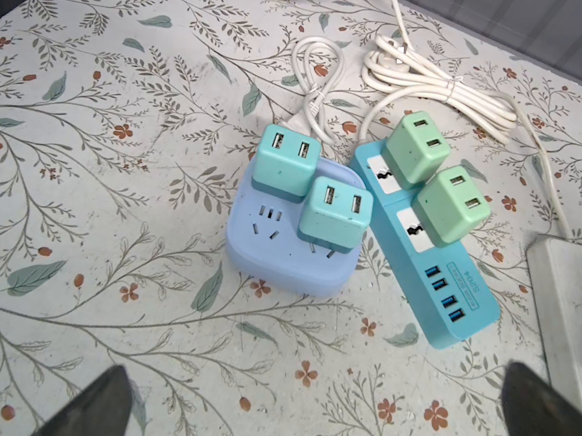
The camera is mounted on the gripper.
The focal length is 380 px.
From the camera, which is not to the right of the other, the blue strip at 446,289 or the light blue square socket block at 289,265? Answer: the light blue square socket block
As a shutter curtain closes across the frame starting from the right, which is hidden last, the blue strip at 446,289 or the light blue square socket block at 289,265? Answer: the light blue square socket block
